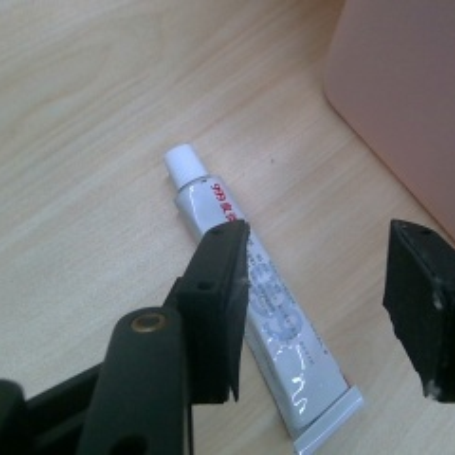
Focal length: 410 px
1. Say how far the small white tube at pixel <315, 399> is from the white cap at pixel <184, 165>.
About 4.2in
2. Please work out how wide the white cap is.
About 0.5in
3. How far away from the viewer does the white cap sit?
About 6.7in
